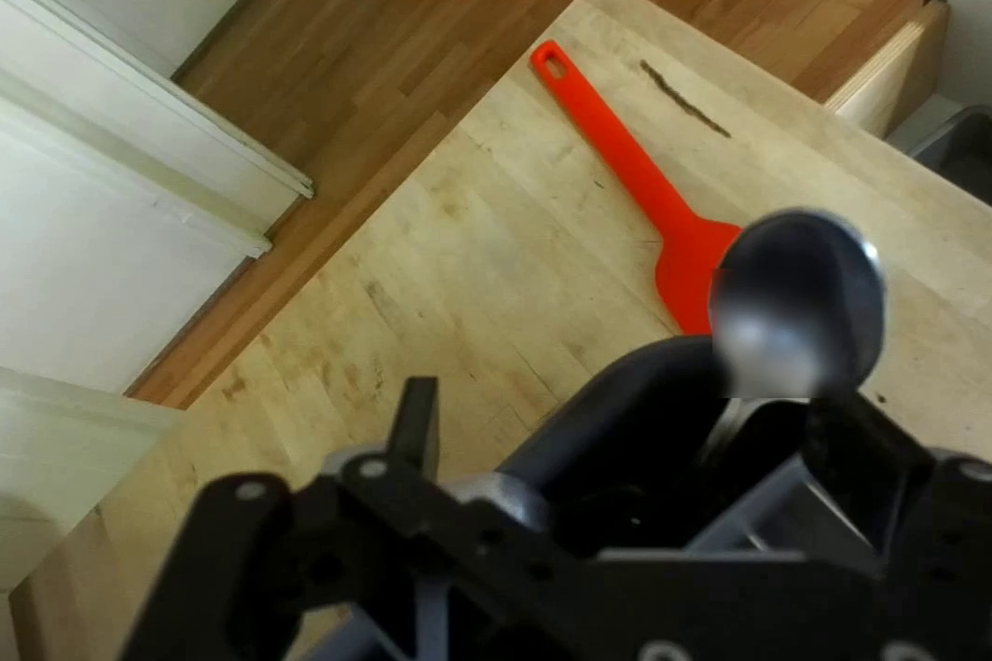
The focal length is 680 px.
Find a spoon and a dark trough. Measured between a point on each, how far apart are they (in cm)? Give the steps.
Spoon: at (807, 297), depth ≈ 15.3 cm
Dark trough: at (615, 400), depth ≈ 20.6 cm
Gap across the image ≈ 4.4 cm
Depth gap = 20.6 - 15.3 = 5.3 cm
Distance = sqrt(gap across the image^2 + depth gap^2) = sqrt(4.4^2 + 5.3^2) = 6.9 cm
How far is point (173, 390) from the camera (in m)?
1.93
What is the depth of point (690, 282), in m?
0.35
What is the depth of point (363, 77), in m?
1.95
